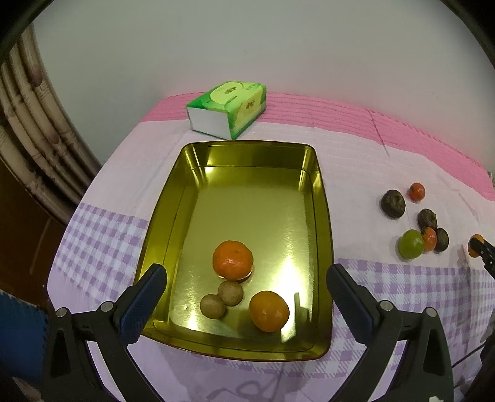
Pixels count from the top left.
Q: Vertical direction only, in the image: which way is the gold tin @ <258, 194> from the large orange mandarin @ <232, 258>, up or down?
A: up
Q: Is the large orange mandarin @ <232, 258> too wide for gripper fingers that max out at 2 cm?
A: Yep.
